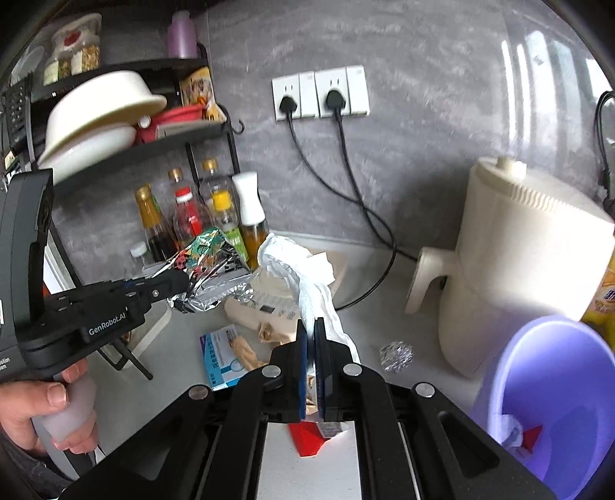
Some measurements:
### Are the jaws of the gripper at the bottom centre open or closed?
The jaws are nearly closed, pinched together.

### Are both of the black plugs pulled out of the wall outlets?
No, both are plugged in.

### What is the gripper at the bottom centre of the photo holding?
It is holding a crumpled piece of thin white material.

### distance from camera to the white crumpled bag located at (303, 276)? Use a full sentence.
Relative to the camera, the white crumpled bag located at (303, 276) sits at a depth of 0.139 m.

